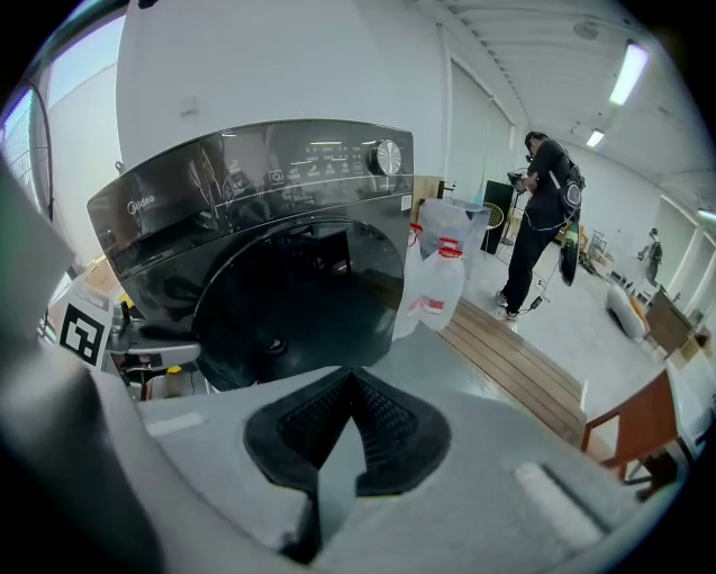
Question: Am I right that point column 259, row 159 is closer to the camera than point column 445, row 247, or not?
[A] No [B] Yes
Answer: [B] Yes

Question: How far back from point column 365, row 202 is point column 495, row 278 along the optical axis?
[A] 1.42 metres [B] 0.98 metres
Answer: [A] 1.42 metres

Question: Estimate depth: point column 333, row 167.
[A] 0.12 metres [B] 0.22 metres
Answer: [B] 0.22 metres

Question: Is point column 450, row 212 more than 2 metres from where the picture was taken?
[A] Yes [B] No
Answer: [B] No

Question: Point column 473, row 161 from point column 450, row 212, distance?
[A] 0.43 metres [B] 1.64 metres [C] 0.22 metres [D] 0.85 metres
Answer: [B] 1.64 metres

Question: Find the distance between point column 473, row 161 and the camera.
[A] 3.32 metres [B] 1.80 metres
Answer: [B] 1.80 metres

